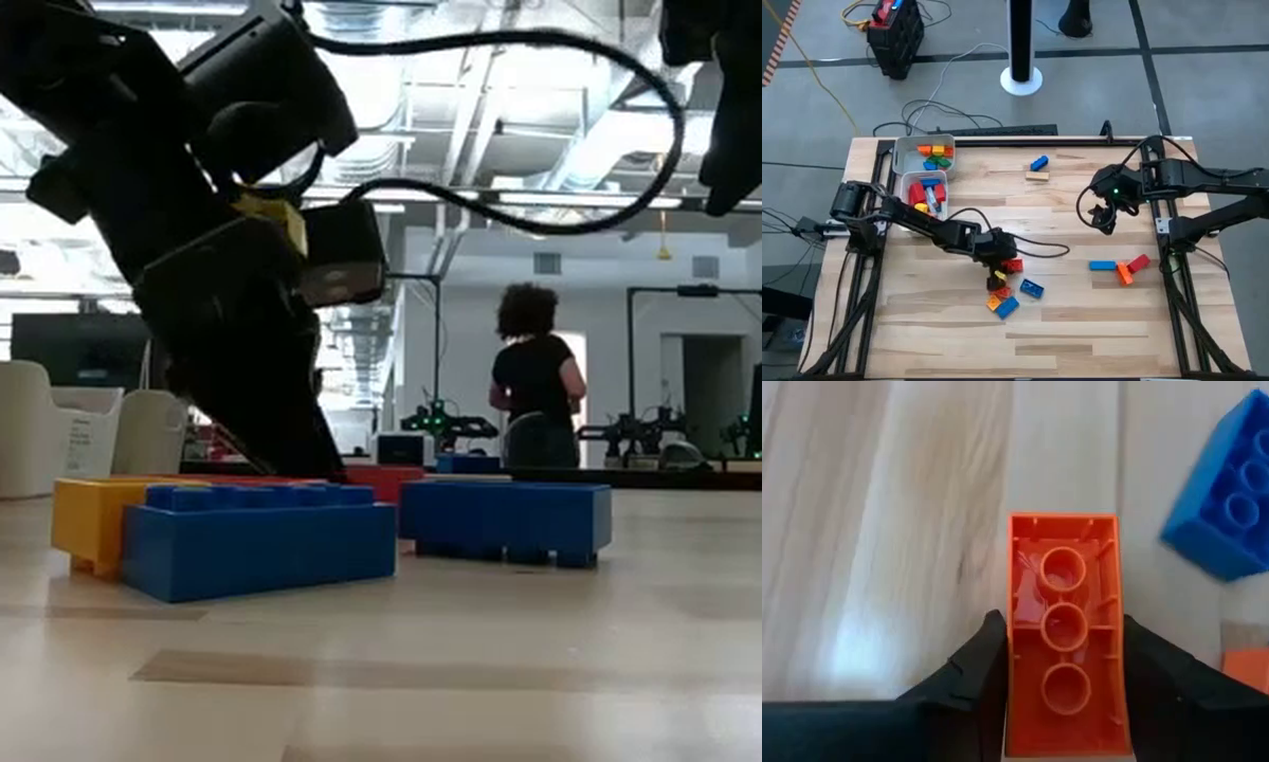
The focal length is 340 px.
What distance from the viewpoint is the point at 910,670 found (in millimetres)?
99

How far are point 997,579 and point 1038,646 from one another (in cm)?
2.8

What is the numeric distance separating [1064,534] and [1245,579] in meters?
0.080

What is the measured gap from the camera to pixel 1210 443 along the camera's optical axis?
0.427 ft

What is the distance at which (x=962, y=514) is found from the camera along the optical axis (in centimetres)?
11.0

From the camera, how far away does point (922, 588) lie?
0.342 ft

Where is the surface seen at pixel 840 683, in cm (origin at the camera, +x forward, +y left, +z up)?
(9.6, 4.9, -3.1)

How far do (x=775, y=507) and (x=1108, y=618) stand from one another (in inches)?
3.94

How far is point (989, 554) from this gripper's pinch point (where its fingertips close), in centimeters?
3.3

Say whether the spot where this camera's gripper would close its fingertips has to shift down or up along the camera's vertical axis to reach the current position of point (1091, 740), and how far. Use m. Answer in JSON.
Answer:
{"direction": "down", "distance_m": 0.023}

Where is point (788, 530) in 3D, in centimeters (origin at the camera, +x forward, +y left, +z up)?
(10.0, 6.6, 1.2)

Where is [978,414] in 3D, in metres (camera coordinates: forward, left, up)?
(0.118, 0.013, 0.054)

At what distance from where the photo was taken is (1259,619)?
0.406 ft

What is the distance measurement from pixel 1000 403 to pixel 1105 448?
1.62 inches

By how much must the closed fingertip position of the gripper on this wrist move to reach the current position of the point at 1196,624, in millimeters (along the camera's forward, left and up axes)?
(10, -51, 1)

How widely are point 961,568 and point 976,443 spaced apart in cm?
4.3

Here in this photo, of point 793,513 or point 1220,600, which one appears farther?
point 1220,600

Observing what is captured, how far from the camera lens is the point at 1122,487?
123 mm

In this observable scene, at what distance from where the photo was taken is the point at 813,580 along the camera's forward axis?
99 millimetres

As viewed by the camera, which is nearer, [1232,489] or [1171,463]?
[1232,489]

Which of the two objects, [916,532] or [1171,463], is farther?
[1171,463]

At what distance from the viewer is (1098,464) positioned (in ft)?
0.403

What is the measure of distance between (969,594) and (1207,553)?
8.2cm

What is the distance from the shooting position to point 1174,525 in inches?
4.59

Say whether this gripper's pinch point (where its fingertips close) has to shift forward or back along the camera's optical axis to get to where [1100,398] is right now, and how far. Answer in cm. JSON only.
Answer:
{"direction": "forward", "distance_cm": 1.9}
